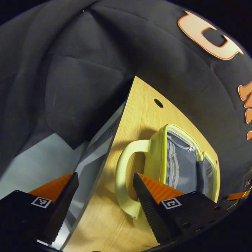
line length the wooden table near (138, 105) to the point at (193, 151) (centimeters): 25.6
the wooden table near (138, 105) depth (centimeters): 36.6
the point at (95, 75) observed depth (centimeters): 47.8
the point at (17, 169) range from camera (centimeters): 53.2
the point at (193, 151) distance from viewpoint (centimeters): 31.5
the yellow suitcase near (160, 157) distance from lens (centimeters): 16.8
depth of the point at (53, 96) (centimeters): 47.1
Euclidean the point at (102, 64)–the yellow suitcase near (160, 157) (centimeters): 49.6
